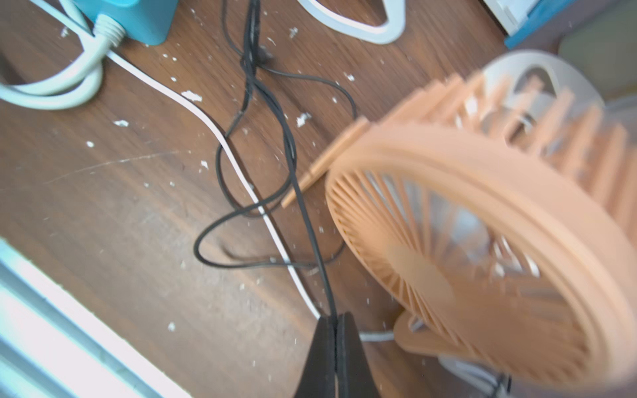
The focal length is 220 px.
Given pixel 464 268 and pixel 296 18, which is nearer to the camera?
pixel 464 268

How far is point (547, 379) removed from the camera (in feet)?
0.274

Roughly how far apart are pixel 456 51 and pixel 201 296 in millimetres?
304

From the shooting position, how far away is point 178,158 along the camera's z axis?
0.543 ft

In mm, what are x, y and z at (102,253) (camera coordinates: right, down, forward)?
(-152, 35, 154)

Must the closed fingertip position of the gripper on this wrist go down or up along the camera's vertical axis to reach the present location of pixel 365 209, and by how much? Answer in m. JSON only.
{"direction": "up", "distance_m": 0.047}

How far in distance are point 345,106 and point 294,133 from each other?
1.98 inches

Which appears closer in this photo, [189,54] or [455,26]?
[189,54]

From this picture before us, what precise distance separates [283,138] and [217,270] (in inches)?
4.18

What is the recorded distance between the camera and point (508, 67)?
207 mm

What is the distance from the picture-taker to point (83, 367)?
0.149m

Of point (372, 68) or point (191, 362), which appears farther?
point (372, 68)

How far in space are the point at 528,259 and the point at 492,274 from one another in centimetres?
1.5

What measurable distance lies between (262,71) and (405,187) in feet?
0.518

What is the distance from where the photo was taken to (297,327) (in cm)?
17.6

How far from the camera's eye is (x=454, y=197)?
67 mm

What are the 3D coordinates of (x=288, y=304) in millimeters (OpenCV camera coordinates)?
(-27, 77, 176)

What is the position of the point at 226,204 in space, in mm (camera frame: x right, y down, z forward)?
(-73, 3, 170)

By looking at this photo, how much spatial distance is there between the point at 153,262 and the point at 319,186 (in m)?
0.133

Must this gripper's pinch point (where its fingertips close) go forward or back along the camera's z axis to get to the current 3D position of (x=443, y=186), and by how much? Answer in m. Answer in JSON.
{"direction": "back", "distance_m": 0.026}

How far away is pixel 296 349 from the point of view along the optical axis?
0.176 meters

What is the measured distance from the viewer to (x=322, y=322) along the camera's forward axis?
3.34 inches

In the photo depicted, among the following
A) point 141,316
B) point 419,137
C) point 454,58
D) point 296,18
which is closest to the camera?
point 419,137

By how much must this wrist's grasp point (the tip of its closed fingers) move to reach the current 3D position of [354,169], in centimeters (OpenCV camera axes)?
(0.9, -6.3, 0.1)

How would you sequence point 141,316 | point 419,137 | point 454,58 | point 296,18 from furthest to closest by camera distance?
point 454,58 → point 296,18 → point 141,316 → point 419,137

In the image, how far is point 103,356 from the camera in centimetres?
15.2

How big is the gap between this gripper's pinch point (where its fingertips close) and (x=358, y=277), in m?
0.098
